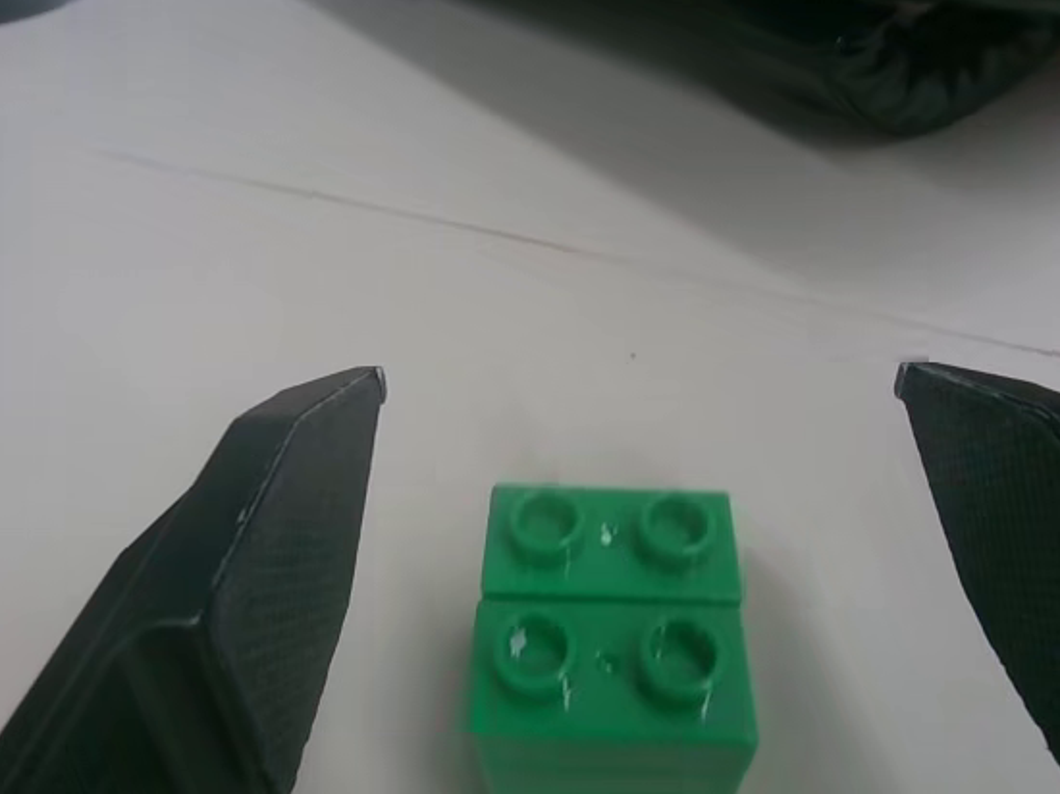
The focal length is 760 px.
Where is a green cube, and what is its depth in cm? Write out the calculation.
Location: (611, 631)
Edges: (473, 638), (744, 638)
Size in pixels = 744 − 473 = 271 px
True size ≈ 3.4 cm
Depth = focal length × true size / size in pixels = 760 × 3.4 / 271 = 9.5 cm
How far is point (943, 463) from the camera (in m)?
0.092
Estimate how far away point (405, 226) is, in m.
0.212
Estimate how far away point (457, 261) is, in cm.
20.0
